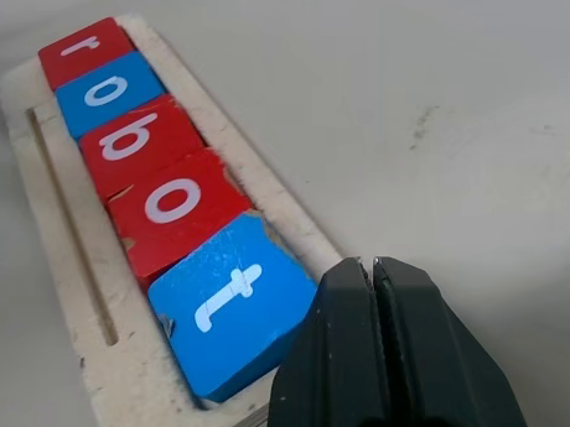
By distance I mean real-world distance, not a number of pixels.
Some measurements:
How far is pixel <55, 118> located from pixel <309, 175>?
0.092 meters
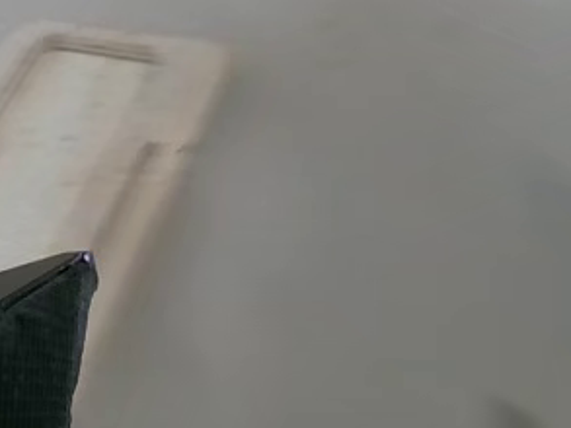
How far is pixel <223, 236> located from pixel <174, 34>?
0.066 meters
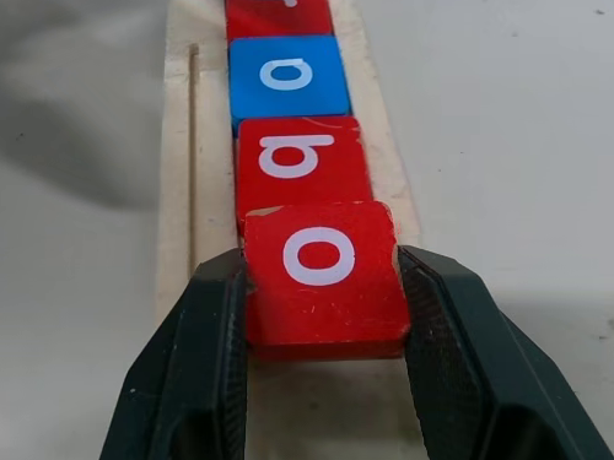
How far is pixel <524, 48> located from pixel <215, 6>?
0.097 meters
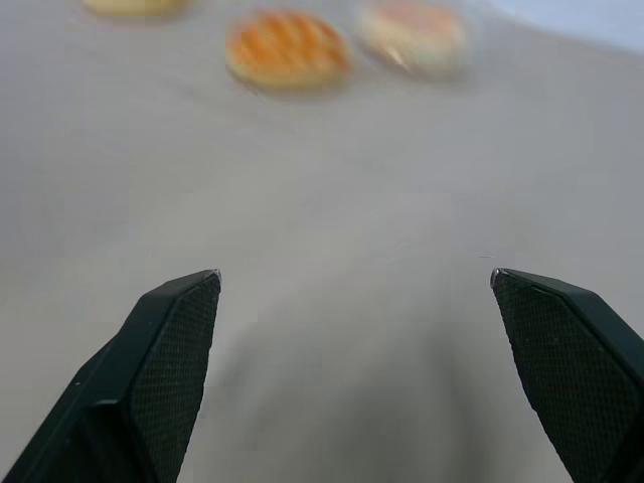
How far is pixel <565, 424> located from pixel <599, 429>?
0.008 meters
